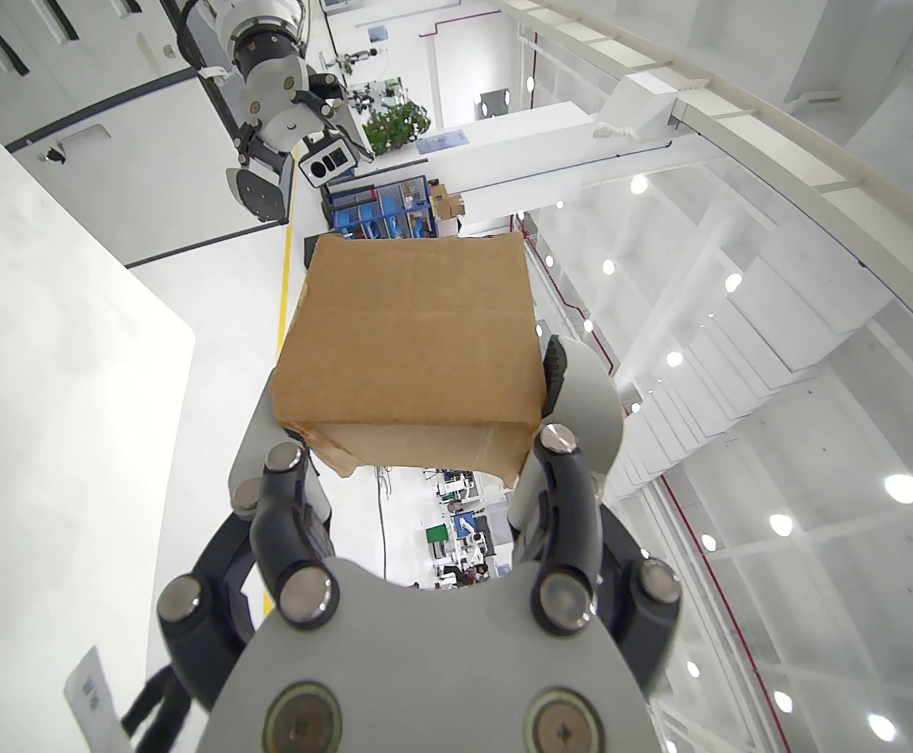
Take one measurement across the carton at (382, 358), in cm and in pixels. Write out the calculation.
Physical span ≈ 8.0 cm
Opposite edges: (279, 358), (541, 358)
Apparent span = 541 − 279 = 262 px
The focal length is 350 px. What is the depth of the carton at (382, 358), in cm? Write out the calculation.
Depth = focal length × physical span ÷ apparent span = 350 × 8.0 ÷ 262 = 10.7 cm
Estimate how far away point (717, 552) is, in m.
4.276
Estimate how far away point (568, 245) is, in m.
6.550
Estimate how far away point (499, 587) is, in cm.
6.2
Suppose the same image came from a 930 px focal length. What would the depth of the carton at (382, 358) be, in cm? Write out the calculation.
Depth = focal length × physical span ÷ apparent span = 930 × 8.0 ÷ 262 = 28.4 cm
